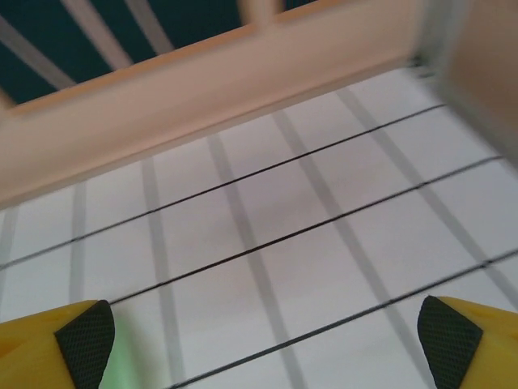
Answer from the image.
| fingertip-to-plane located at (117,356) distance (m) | 0.28 |
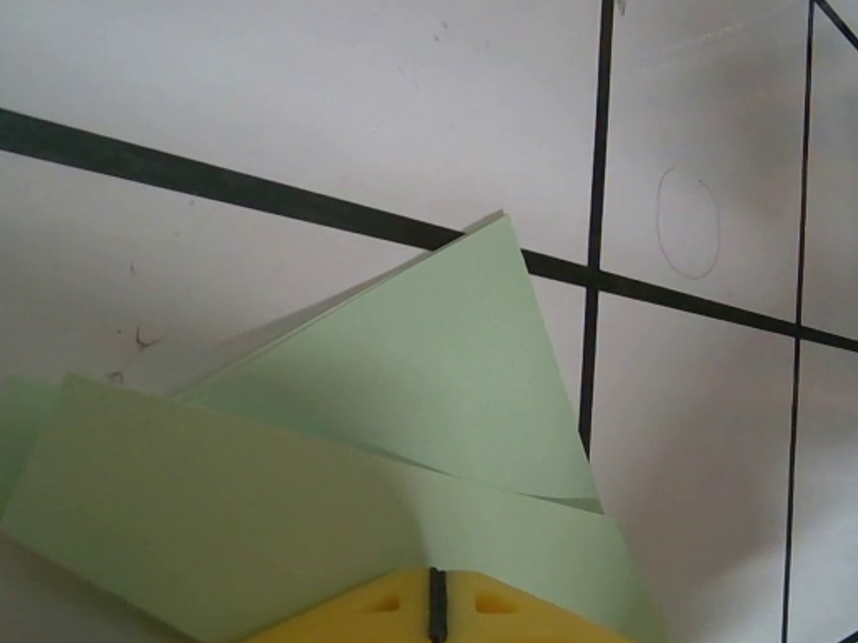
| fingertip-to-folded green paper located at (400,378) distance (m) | 0.03 |
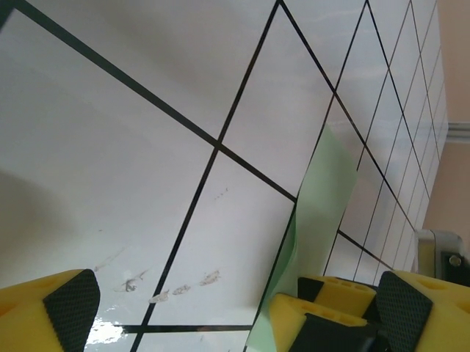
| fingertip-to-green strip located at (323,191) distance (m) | 0.19 |
